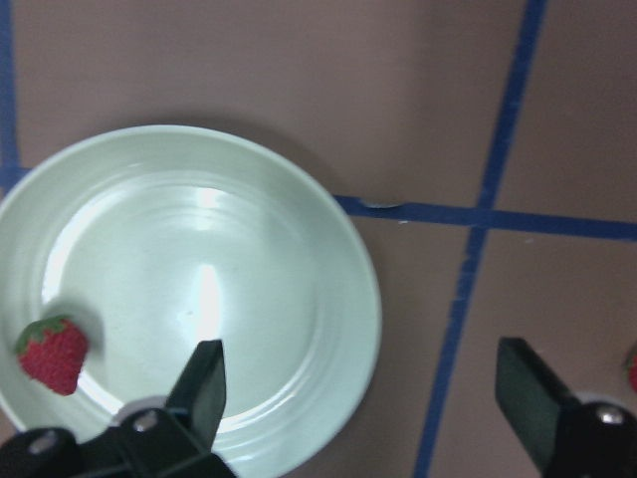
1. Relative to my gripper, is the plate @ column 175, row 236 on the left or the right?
left
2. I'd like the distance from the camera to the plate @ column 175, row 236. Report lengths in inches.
9.1 inches
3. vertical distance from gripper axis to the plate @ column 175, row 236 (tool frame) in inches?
0.9 inches up
